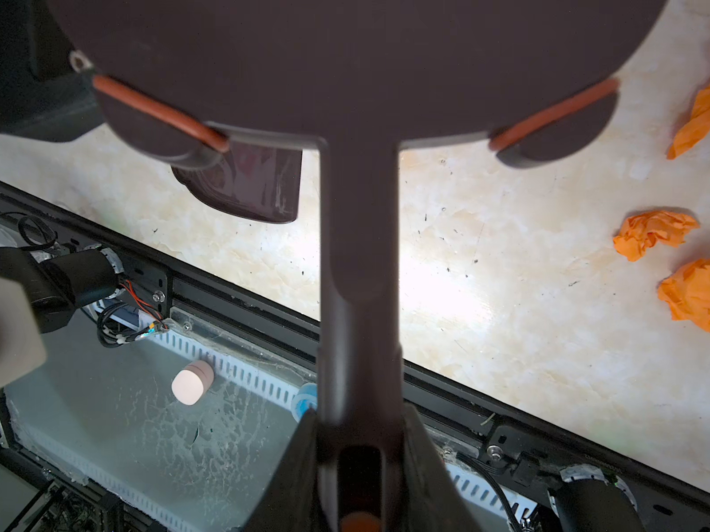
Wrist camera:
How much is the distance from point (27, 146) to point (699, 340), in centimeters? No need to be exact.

Roughly 77cm.

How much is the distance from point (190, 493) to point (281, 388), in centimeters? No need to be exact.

Roughly 30cm.

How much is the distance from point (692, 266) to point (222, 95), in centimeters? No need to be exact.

Roughly 31cm.

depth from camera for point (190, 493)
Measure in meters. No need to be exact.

It's roughly 0.51m from the lens.

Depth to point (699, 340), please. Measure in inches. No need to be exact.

I'd say 9in.

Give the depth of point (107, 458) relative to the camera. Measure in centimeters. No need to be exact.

56cm, roughly.

